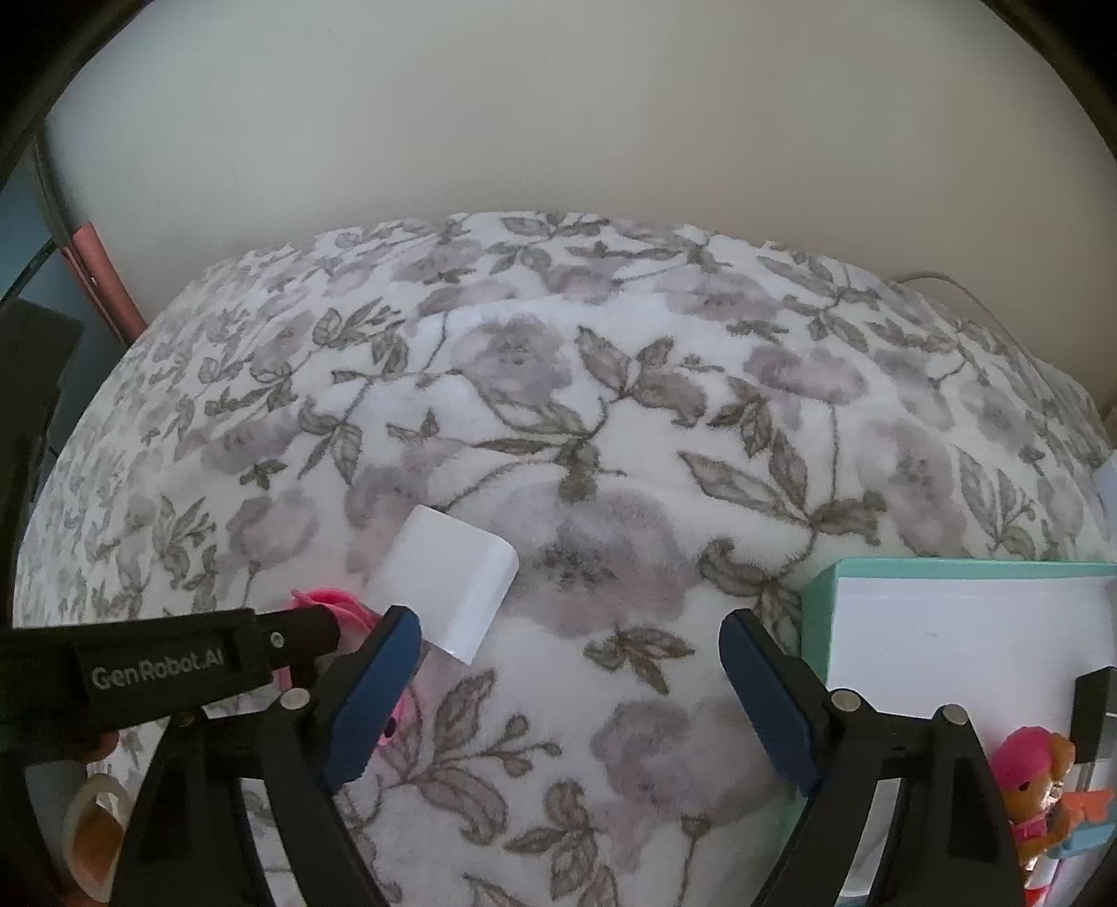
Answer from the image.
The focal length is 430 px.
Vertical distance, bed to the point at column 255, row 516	0.0 cm
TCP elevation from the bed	1.9 cm
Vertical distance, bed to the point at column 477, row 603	2.2 cm
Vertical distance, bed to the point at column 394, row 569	3.1 cm
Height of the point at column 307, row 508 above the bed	0.0 cm
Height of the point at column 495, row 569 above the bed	2.3 cm
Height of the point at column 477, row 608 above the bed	2.2 cm
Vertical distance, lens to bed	14.9 cm
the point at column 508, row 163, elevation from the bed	4.0 cm
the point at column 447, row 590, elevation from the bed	2.8 cm
